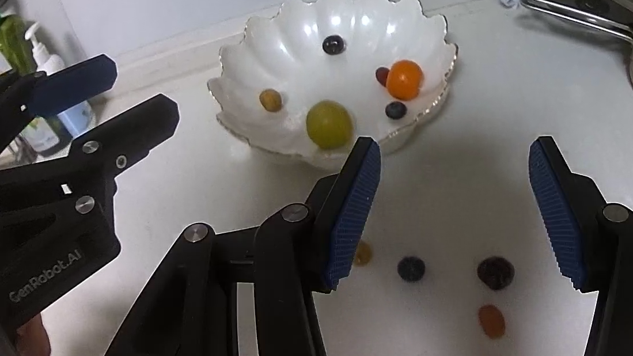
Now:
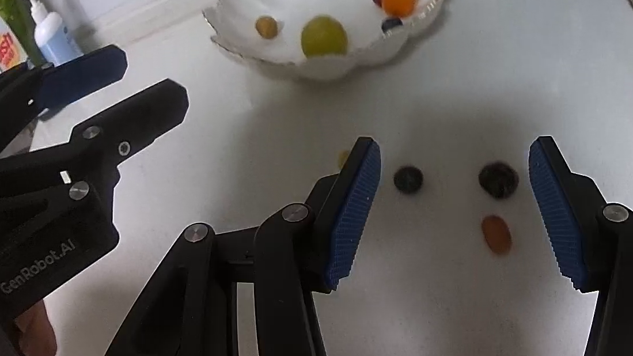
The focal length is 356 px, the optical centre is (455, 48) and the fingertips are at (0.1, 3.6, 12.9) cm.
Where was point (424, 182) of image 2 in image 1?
[426, 272]
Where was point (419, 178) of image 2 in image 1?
[421, 268]
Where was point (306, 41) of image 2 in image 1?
[312, 126]
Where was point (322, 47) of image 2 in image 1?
[328, 137]
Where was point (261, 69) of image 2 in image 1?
[267, 157]
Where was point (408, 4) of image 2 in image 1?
[413, 89]
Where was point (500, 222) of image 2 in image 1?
[496, 311]
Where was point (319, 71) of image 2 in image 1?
[325, 163]
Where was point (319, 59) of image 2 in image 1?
[327, 156]
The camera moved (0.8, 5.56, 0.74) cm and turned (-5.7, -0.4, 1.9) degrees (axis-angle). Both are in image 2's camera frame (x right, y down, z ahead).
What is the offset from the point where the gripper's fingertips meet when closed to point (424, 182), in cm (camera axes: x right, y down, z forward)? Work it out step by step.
Match in image 1: (426, 272)
Lens distortion: too large to triangulate
Estimated depth ~ 26.4 cm
Right of the camera ~ -2.4 cm
Down from the camera ~ 10.5 cm
Offset = (right, down, depth) - fingertips = (-2.4, 10.5, 26.4) - (0.1, 3.6, 12.9) = (-2.5, 6.9, 13.5) cm
Between the fingers? no
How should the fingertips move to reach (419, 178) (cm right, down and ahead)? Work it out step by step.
Match in image 1: (421, 268)
Lens distortion: too large to triangulate
Estimated depth ~ 25.4 cm
Right of the camera ~ -2.7 cm
Down from the camera ~ 9.8 cm
Offset = (right, down, depth) - fingertips = (-2.7, 9.8, 25.4) - (0.1, 3.6, 12.9) = (-2.8, 6.2, 12.5) cm
Between the fingers? no
